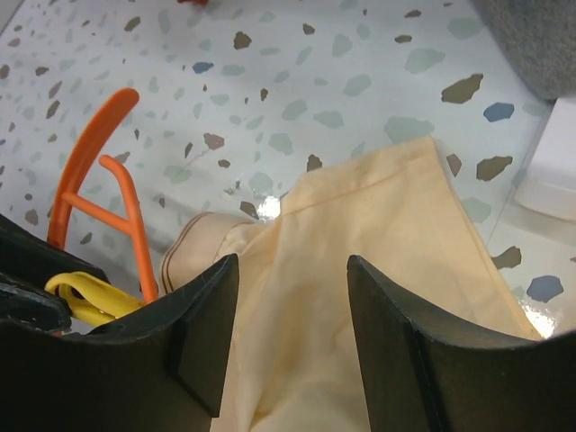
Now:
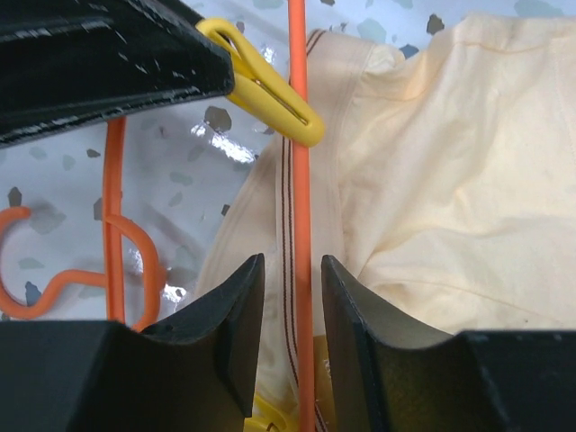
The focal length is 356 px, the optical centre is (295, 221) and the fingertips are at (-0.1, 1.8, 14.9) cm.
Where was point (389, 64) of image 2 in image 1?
[239, 246]
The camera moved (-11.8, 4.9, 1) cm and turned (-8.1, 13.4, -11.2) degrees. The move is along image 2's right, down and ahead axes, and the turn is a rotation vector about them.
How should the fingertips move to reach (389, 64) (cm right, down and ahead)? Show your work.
Match in image 1: (239, 246)
Lens distortion: small
With the camera's turn undone = (239, 246) rotated by (8.1, -13.4, 11.2) degrees = (150, 175)
Disparity in x = 150 - 389 = -239 px
Pixels from centre = 150 - 295 = -145 px
Depth = (focal length × move right - pixels from centre × move ahead) / disparity = (356 × (-11.8) - (-145) × 1) / (-239) = (-4200.8 - (-145)) / (-239) = -4055.8 / (-239) = 17.0 cm
Right of the camera = (x - centre x) × depth / focal length = (389 - 295) × 17.0 / 356 = 4.5 cm
Down from the camera = (y - centre y) × depth / focal length = (64 - 221) × 17.0 / 356 = -7.5 cm
From the fingertips = (right, down, depth) - fingertips = (4.5, -7.5, 17.0) - (-0.1, 1.8, 14.9) = (4.6, -9.3, 2.1) cm
Between the fingers? no
